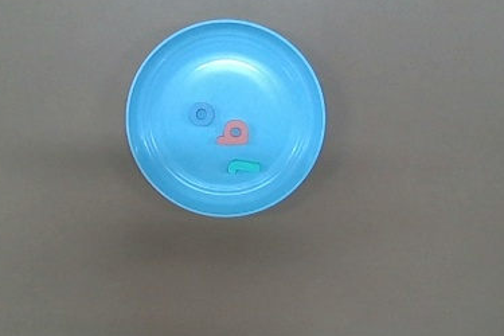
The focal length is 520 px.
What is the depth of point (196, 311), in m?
0.59
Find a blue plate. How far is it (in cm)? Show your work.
Pixel: (225, 110)
Edges: (127, 118), (324, 118)
Apparent size = 324 - 127 = 197 px
Physical size ≈ 19.6 cm
Depth = focal length · physical size / apparent size = 520 · 19.6 / 197 = 51.7 cm
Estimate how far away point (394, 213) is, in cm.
56.8
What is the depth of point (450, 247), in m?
0.58
